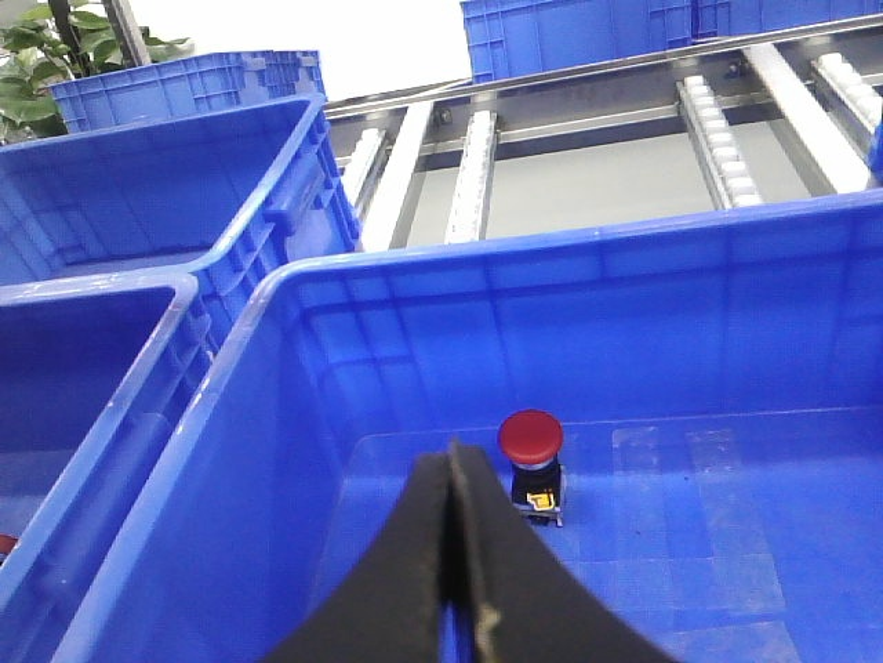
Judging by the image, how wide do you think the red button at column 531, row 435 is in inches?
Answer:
About 1.5 in across.
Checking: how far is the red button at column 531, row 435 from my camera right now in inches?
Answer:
Depth: 15.8 in.
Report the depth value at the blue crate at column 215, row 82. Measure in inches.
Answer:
57.9 in, roughly.
